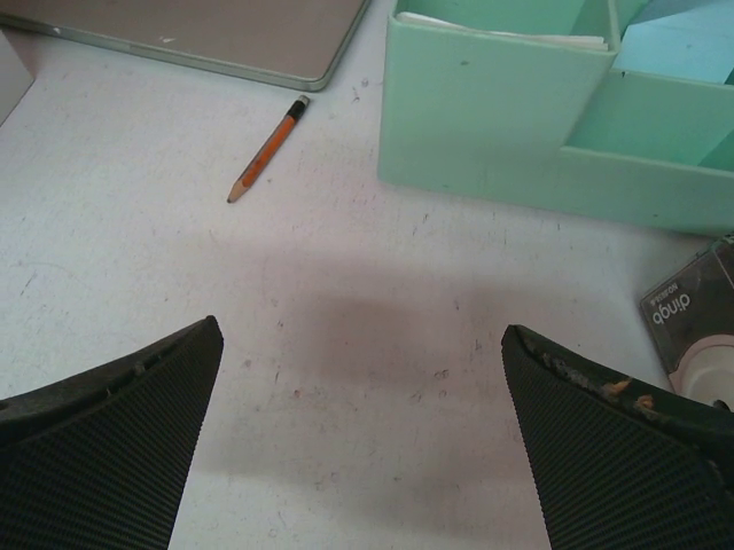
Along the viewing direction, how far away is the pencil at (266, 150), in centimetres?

24.7 cm

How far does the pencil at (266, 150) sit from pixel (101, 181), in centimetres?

8.9 cm

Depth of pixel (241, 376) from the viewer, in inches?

7.6 in

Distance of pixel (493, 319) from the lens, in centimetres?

20.9 cm

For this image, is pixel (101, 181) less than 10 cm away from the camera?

nope

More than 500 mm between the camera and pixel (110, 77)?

nope

